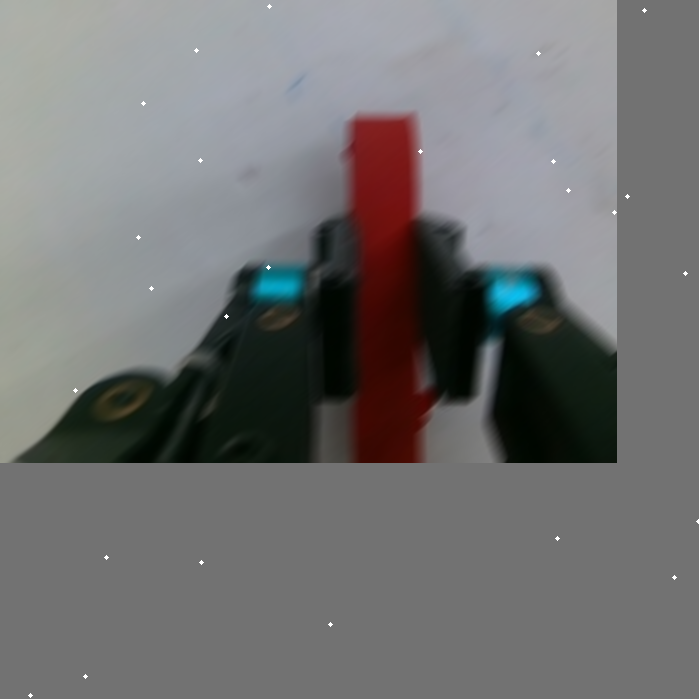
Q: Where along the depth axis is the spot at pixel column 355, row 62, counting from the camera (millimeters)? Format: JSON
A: {"estimate_mm": 140}
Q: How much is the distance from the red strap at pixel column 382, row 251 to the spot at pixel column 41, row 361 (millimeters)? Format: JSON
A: {"estimate_mm": 107}
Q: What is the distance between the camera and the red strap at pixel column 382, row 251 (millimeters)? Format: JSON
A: {"estimate_mm": 91}
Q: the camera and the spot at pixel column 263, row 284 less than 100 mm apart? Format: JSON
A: {"estimate": true}
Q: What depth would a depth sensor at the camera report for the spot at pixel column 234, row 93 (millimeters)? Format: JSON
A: {"estimate_mm": 143}
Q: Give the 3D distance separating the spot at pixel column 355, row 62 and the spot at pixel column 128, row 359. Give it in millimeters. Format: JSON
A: {"estimate_mm": 117}
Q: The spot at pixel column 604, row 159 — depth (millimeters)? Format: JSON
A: {"estimate_mm": 123}
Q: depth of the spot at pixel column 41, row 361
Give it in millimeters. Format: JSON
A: {"estimate_mm": 128}
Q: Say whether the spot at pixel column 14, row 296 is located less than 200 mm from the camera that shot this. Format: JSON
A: {"estimate": true}
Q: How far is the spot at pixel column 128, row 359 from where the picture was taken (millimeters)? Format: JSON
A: {"estimate_mm": 126}
